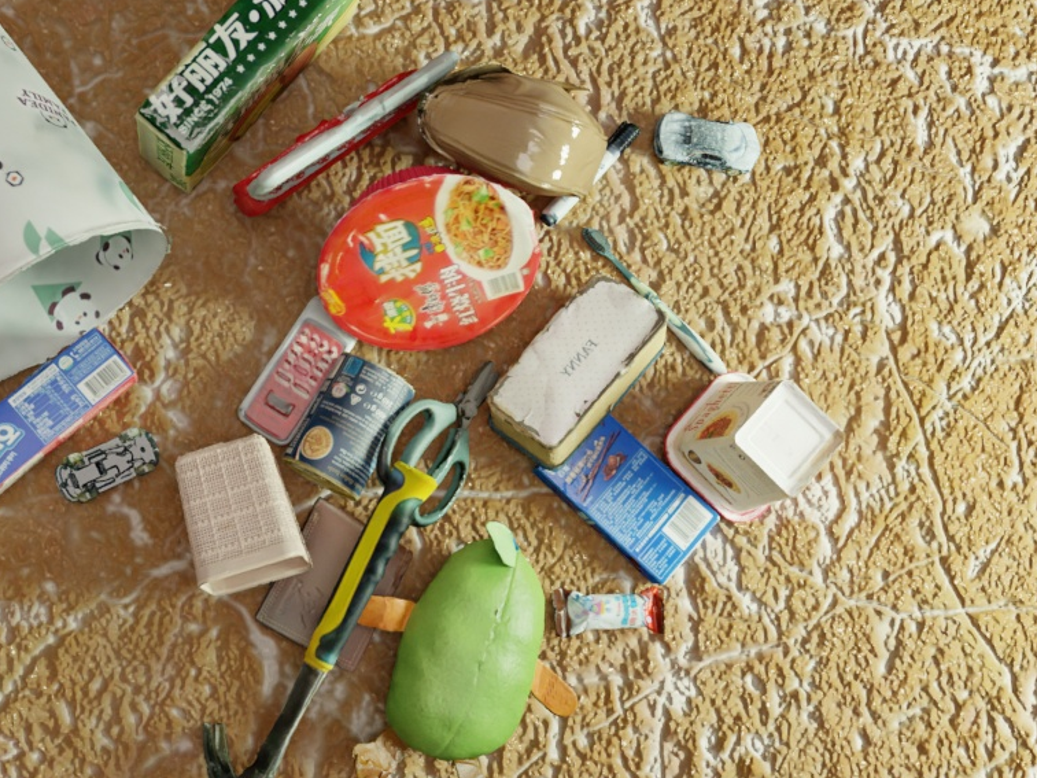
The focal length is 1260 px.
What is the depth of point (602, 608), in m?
1.12
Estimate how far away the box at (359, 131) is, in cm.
107.6
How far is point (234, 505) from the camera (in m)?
1.01
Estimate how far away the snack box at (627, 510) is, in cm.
114.8
